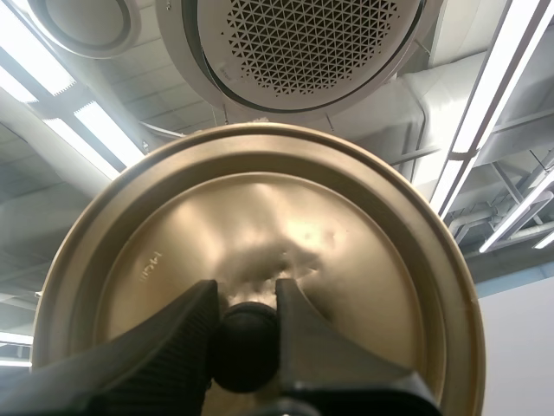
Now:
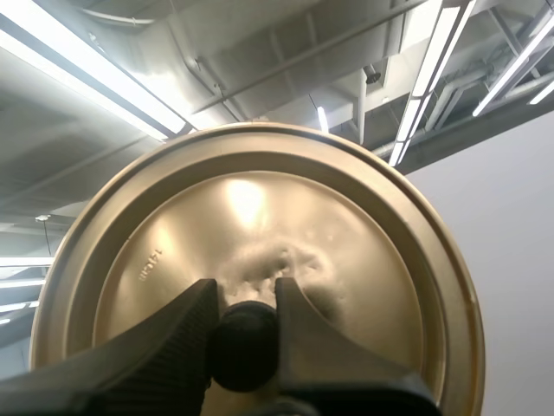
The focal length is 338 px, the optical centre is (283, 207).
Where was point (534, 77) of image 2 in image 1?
[537, 224]
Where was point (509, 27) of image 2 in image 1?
[509, 178]
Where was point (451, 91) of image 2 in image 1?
[458, 226]
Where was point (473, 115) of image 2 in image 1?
[480, 251]
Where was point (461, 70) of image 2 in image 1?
[467, 209]
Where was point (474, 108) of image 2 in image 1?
[481, 245]
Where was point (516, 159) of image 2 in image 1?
[509, 317]
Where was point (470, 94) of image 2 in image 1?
[476, 232]
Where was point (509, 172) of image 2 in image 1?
[503, 329]
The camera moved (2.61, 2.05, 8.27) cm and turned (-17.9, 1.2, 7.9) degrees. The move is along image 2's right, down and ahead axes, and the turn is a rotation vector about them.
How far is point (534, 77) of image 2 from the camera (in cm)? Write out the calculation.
In image 1: (537, 224)
Lens distortion: small
Corrected for the turn = (537, 224) rotated by (17.9, -1.2, -7.9) degrees = (531, 81)
Parallax in y = 81 - 77 = 4 px, too small to triangulate
Depth ≈ 401.6 cm
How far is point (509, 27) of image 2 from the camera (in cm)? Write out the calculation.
In image 1: (509, 178)
Lens distortion: small
Corrected for the turn = (509, 178) rotated by (17.9, -1.2, -7.9) degrees = (506, 32)
Parallax in y = 32 - 27 = 5 px, too small to triangulate
Depth ≈ 303.8 cm
